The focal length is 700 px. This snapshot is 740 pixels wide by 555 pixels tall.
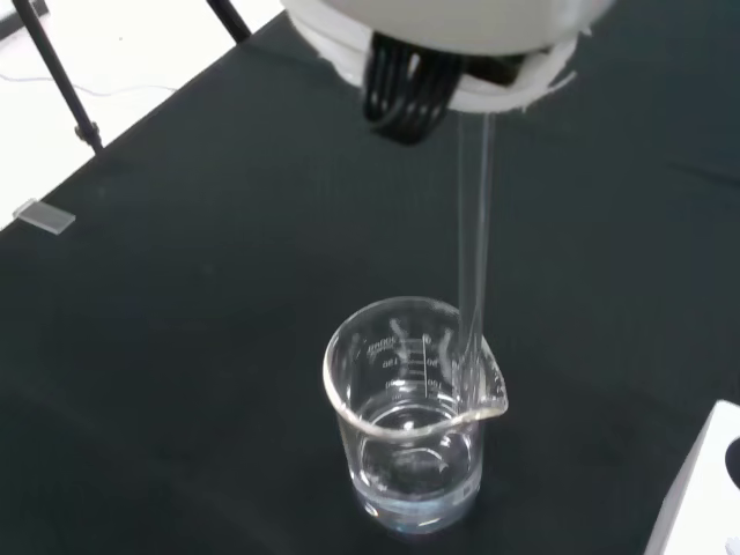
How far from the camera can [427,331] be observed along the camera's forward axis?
12.32 inches

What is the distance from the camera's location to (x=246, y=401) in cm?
39.0

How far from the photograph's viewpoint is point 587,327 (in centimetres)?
40.5

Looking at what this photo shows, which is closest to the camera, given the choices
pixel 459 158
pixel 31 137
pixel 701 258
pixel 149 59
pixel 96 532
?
pixel 96 532

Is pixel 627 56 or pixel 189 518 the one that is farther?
pixel 627 56

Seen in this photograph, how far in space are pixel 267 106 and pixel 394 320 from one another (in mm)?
328

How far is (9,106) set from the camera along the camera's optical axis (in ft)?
6.01

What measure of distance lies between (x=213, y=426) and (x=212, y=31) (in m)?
1.85

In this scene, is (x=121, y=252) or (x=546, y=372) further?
(x=121, y=252)

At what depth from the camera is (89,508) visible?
35.4 cm

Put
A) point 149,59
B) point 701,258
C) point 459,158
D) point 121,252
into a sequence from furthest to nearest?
1. point 149,59
2. point 459,158
3. point 121,252
4. point 701,258

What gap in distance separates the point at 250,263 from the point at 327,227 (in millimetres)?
58

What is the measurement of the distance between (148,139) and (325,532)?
0.36 metres

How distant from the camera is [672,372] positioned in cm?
38.1

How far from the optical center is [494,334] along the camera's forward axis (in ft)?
1.34

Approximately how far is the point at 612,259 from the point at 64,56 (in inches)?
77.04

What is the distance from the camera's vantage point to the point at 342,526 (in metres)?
0.34

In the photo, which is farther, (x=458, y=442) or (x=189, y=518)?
(x=189, y=518)

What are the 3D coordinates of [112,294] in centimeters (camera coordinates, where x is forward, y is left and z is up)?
(45.2, 16.6, -1.0)

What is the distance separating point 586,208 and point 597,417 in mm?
161

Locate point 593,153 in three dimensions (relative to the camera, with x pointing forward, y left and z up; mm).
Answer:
(509, -158, 90)

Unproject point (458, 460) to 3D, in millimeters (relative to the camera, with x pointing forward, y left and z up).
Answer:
(292, -35, -76)

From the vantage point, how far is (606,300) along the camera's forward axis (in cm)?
41.8
